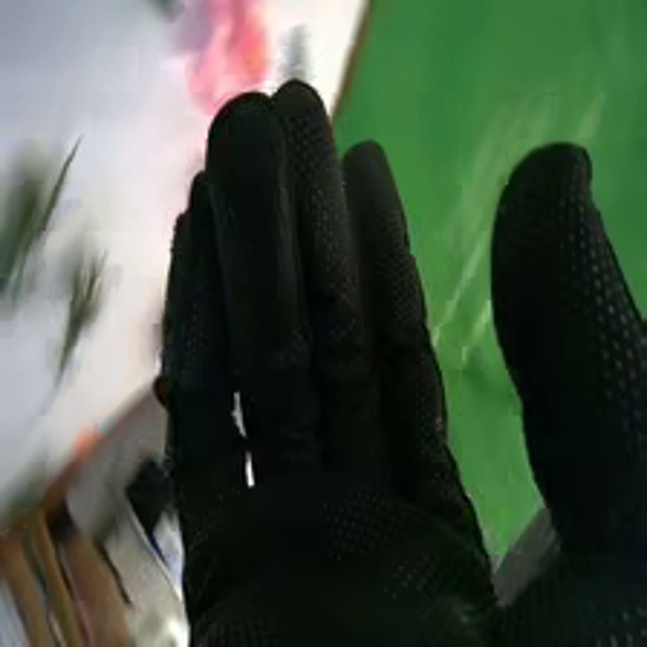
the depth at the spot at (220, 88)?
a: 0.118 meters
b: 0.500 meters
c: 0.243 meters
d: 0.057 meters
c: 0.243 meters
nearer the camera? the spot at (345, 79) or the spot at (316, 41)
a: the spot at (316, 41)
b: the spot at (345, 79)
a: the spot at (316, 41)
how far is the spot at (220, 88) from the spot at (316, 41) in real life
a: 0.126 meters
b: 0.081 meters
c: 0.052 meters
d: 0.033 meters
a: 0.126 meters
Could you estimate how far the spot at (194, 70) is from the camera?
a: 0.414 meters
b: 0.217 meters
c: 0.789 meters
b: 0.217 meters
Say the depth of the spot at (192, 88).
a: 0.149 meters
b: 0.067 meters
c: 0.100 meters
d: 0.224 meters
d: 0.224 meters
